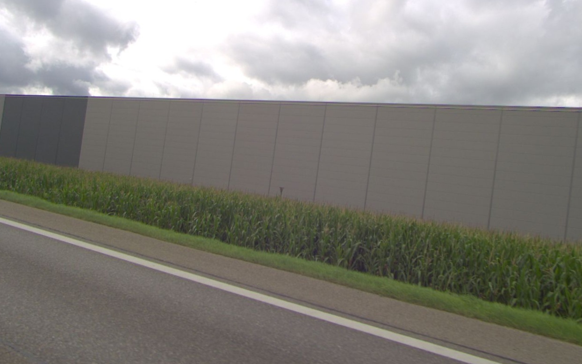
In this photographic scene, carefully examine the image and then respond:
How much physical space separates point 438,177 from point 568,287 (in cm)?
4445

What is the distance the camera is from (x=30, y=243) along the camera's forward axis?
7.47m

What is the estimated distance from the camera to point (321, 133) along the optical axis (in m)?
63.3

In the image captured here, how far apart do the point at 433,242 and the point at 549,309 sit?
11.0 feet

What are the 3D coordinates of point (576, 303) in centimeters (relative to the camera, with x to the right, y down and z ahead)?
(652, 267, 1060)

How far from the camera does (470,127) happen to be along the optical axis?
176ft

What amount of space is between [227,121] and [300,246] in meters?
59.0

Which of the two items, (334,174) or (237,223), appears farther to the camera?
(334,174)

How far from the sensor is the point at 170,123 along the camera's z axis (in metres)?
77.9

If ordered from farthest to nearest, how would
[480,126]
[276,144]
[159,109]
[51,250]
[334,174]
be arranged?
[159,109] → [276,144] → [334,174] → [480,126] → [51,250]

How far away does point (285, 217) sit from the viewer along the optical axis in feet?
51.1

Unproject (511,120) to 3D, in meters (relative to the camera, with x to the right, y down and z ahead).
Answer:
(24.50, -6.53, 51.51)

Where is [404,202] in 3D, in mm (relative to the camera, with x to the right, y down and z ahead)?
(13872, 2411, 56672)

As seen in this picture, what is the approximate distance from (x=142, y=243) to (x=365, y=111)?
53799 mm

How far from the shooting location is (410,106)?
188ft

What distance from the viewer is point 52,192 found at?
75.9ft

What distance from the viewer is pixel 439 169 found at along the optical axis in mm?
54986

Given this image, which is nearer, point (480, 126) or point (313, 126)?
point (480, 126)

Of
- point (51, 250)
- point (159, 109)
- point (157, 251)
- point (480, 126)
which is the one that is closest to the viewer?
point (51, 250)

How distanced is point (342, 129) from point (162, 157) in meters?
33.0

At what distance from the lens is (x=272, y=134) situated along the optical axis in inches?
2643

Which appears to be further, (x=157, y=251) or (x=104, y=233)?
(x=104, y=233)

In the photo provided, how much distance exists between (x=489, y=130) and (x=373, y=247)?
44.1 m
